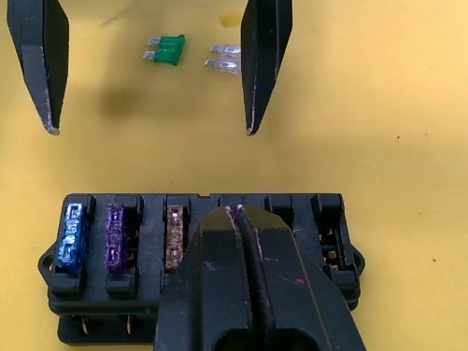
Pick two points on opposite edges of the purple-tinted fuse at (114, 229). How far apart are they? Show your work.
True size ~ 2.1 cm
Edge pixels: (112, 203), (118, 273)
Size in the image = sqrt((118 - 112)**2 + (273 - 203)**2) = 70 px
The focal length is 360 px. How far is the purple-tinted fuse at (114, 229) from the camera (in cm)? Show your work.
Distance = focal length * true size / size in the image = 360 * 2.1 / 70 = 10.8 cm
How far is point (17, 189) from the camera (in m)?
0.142
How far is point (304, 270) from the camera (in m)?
0.068
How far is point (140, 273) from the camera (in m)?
0.106
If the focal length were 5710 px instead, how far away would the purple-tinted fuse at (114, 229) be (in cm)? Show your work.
Distance = focal length * true size / size in the image = 5710 * 2.1 / 70 = 171.3 cm
